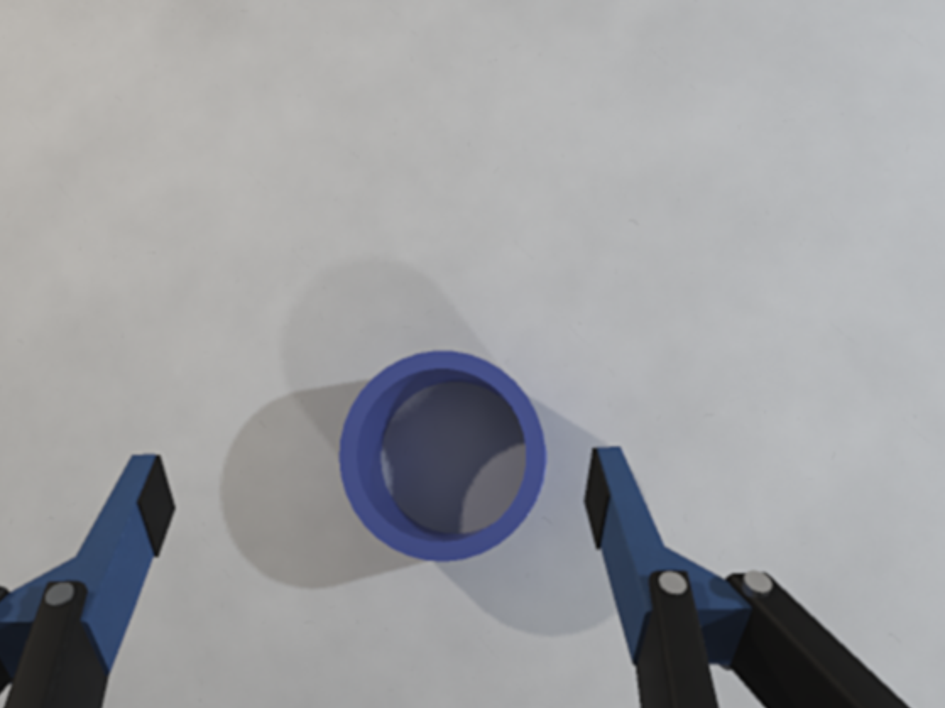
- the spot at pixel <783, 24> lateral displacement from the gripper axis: Right 0.20 m.
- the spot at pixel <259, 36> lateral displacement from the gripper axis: Left 0.08 m.
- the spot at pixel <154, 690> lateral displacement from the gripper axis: Left 0.13 m.
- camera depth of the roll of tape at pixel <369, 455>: 0.35 m.
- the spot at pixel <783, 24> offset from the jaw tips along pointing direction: 0.29 m.
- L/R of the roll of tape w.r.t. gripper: Left.
